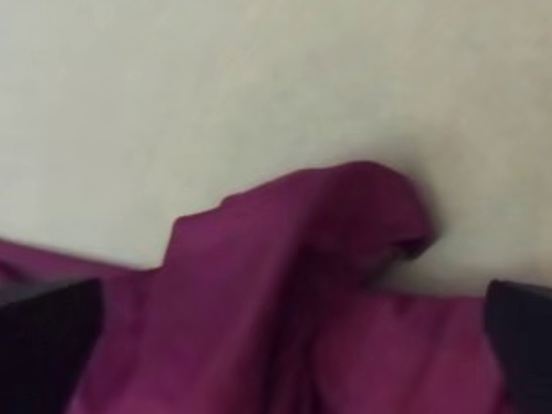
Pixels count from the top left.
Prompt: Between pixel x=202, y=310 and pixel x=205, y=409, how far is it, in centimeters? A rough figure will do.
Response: My estimate is 3 cm.

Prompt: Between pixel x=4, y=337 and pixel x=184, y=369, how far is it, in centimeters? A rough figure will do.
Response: My estimate is 13 cm.

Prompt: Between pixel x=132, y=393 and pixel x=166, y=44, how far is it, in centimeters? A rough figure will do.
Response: My estimate is 15 cm.

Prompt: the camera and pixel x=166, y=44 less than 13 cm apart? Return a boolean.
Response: false

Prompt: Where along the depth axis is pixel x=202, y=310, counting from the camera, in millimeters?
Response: About 201 mm.

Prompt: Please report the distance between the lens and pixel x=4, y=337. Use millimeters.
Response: About 76 mm from the camera.

